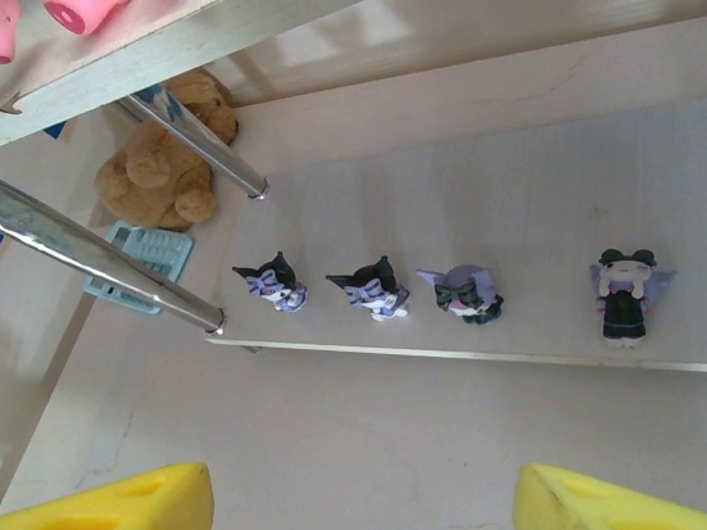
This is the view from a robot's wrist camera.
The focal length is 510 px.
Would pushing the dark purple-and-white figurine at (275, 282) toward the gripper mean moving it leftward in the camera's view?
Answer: no
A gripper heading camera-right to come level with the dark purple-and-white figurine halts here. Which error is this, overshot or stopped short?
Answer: overshot
